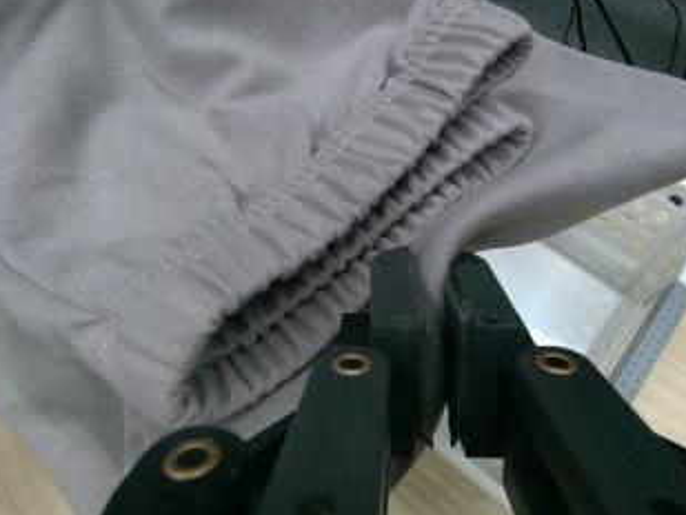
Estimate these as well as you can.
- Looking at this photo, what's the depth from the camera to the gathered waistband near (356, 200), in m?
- It's 0.098 meters away.
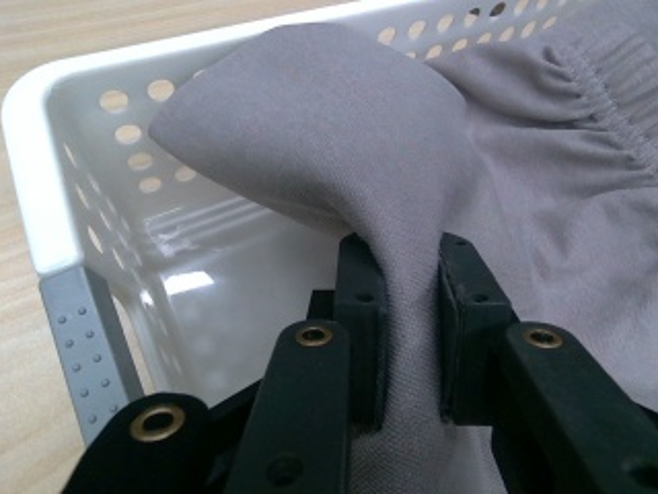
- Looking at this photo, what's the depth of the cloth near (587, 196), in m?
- It's 0.162 meters away.
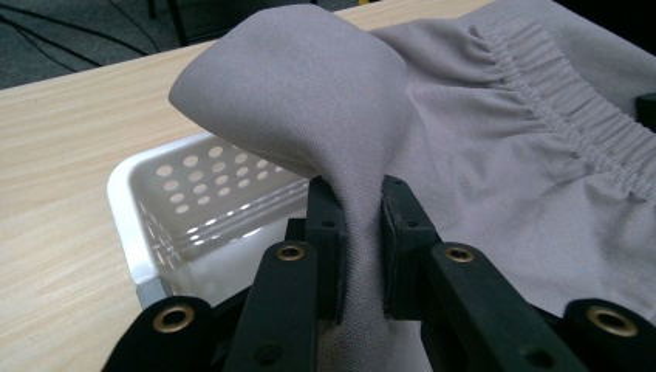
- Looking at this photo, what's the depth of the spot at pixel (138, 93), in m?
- It's 0.291 meters away.
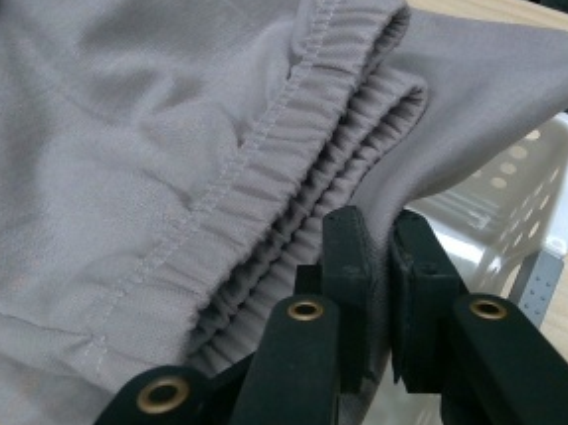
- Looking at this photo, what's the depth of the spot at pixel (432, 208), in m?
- It's 0.255 meters away.
